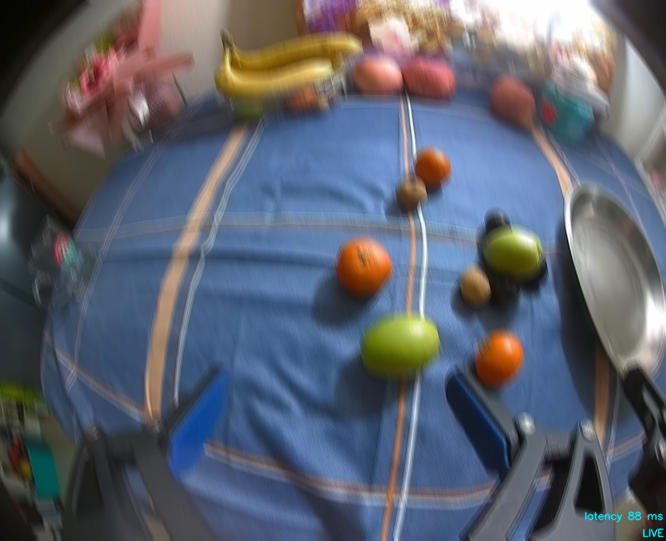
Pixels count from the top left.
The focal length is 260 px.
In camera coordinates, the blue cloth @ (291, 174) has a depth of 24.4 cm.
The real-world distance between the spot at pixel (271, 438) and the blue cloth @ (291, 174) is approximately 24.4 cm.
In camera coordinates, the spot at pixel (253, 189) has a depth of 24.4 cm.
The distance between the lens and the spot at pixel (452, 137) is 24.1 cm.
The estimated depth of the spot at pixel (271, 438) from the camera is 16.1 cm.
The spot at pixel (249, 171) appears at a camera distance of 25.7 cm.
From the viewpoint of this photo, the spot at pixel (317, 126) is 27.2 cm away.
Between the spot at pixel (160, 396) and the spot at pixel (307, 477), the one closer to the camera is the spot at pixel (307, 477).
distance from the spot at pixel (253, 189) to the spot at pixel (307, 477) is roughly 26.7 cm
